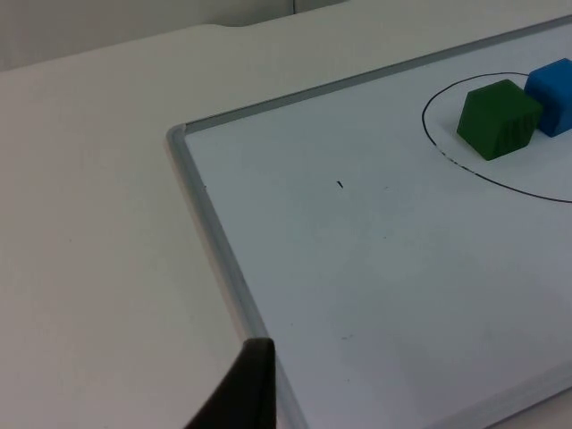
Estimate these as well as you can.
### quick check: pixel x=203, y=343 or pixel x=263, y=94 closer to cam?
pixel x=203, y=343

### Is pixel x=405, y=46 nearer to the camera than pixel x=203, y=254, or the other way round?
pixel x=203, y=254

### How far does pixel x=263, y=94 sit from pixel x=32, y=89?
26.9 cm

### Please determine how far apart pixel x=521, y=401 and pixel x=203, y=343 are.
23.3 cm

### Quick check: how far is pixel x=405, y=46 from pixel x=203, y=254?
38.1 cm

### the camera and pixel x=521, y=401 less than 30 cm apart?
nope

